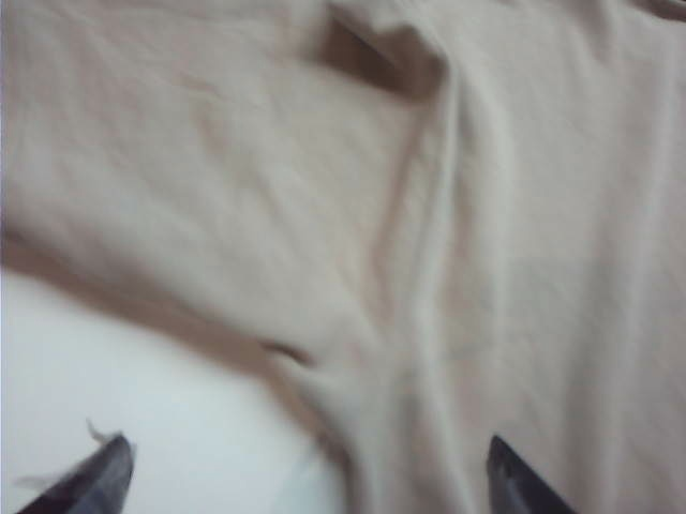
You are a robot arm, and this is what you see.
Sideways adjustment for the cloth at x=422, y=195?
I'd say 1.7 inches to the right.
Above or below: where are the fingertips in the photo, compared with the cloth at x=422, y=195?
The fingertips appear below the cloth at x=422, y=195 in the photo.
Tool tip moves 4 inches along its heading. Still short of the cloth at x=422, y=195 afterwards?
Yes.
